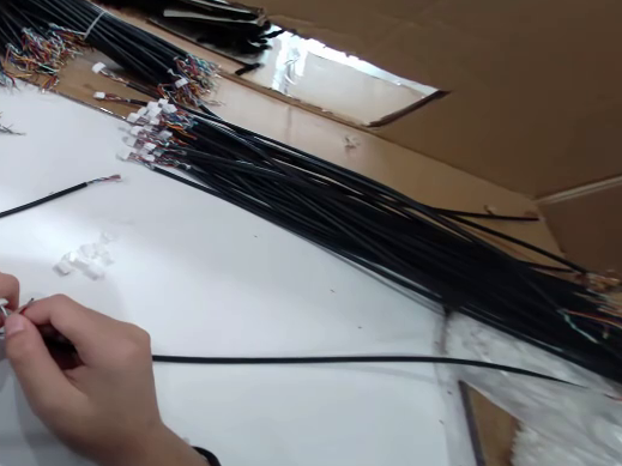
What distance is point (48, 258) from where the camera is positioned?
0.227 meters

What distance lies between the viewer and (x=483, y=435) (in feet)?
1.371

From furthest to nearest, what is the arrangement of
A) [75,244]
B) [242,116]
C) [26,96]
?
[242,116] → [26,96] → [75,244]

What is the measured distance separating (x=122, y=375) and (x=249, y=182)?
272 mm

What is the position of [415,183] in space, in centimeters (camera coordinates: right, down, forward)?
(10.4, -7.5, 59.2)

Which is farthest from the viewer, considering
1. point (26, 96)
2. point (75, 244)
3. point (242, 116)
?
point (242, 116)

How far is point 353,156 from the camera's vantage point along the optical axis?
556 mm

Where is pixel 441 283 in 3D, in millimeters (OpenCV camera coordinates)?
(95, 56, 473)

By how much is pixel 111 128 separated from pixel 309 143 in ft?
0.810

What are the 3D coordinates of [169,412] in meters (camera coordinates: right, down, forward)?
(-0.073, 0.154, 0.255)

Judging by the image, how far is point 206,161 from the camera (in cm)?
37.2

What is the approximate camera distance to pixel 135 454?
0.575 feet

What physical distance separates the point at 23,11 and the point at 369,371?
50.2 centimetres

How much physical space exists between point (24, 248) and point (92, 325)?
105 mm

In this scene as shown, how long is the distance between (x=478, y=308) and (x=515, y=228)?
195 millimetres

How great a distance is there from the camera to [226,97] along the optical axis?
19.16 inches

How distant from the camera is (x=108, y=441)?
166 millimetres

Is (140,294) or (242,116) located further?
(242,116)

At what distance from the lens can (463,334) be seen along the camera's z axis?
1.543 ft

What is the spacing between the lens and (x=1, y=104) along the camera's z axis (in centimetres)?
25.6

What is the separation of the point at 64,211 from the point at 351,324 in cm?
26.1

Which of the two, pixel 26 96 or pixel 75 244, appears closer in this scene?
pixel 75 244

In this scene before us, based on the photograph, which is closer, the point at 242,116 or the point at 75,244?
the point at 75,244
